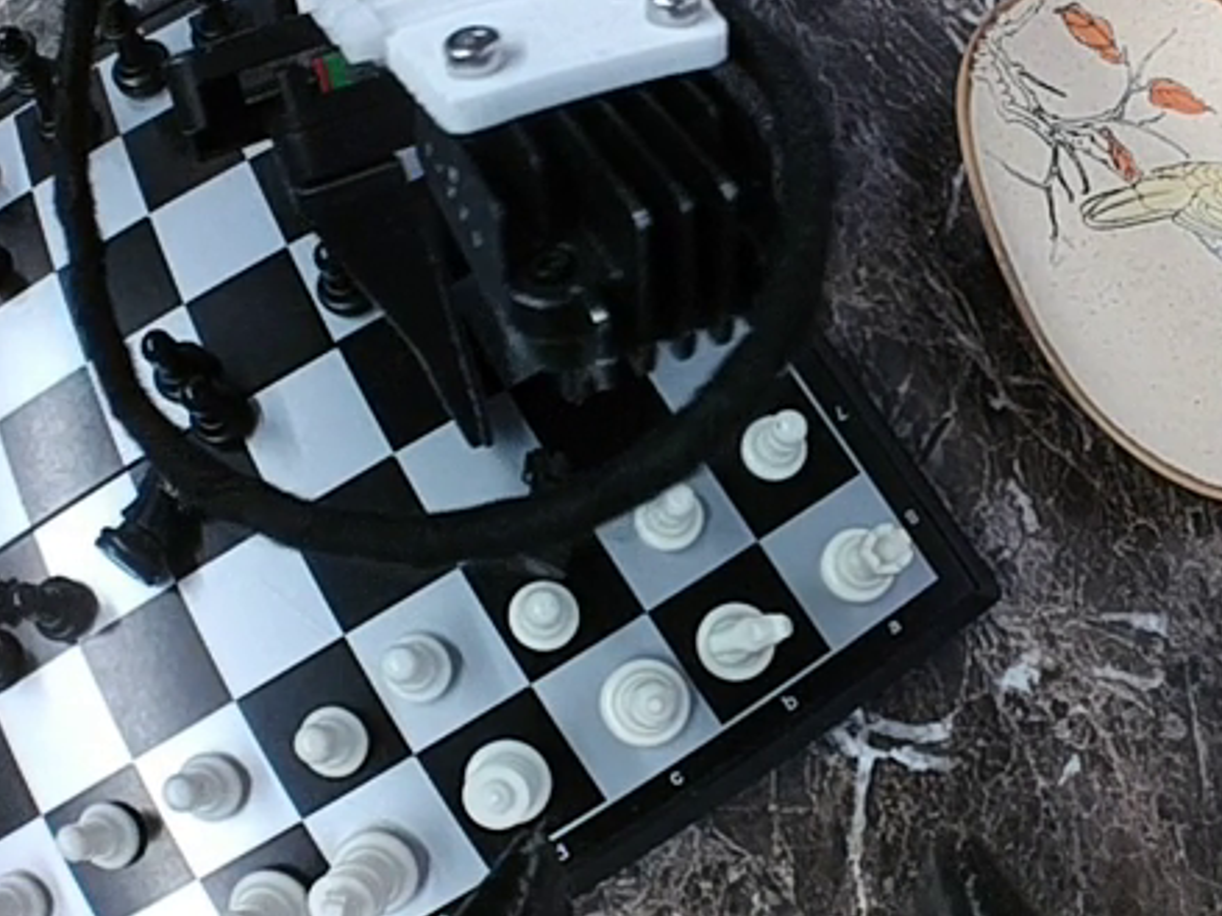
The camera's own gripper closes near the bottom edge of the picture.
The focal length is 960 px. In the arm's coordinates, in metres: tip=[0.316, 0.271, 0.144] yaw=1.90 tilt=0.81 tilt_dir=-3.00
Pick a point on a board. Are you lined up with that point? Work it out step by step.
Board: at (4, 460)
Spot straight below the gripper: (647, 800)
Gap right in the picture ≈ -0.172 m
Gap up in the picture ≈ 0.067 m
Picture right, in the arm's axes = (cos(yaw), sin(yaw)) = (cos(1.90), sin(1.90)) = (-0.323, 0.946)
Picture up, in the arm's axes = (-sin(yaw), cos(yaw)) = (-0.946, -0.323)
Move = gap right × picture right + gap up × picture up = -0.172 × (-0.323, 0.946) + 0.067 × (-0.946, -0.323) = (-0.008, -0.184) m
Goal = tip + move = (0.316, 0.271) + (-0.008, -0.184) = (0.308, 0.087) m
Distance to move = √((-0.008)² + (-0.184)²) = 0.184 m
Lined up (within 0.02 m)? 0.184 ≥ 0.02, so no
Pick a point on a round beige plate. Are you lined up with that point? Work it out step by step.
Round beige plate: at (1209, 240)
Spot straight below the gripper: (647, 800)
Gap right in the picture ≈ 0.179 m
Gap up in the picture ≈ 0.162 m
Picture right, in the arm's axes = (cos(yaw), sin(yaw)) = (cos(1.90), sin(1.90)) = (-0.323, 0.946)
Picture up, in the arm's axes = (-sin(yaw), cos(yaw)) = (-0.946, -0.323)
Move = gap right × picture right + gap up × picture up = 0.179 × (-0.323, 0.946) + 0.162 × (-0.946, -0.323) = (-0.211, 0.117) m
Goal = tip + move = (0.316, 0.271) + (-0.211, 0.117) = (0.105, 0.388) m
Distance to move = √((-0.211)² + 0.117²) = 0.241 m
Lined up (within 0.02 m)? 0.241 ≥ 0.02, so no
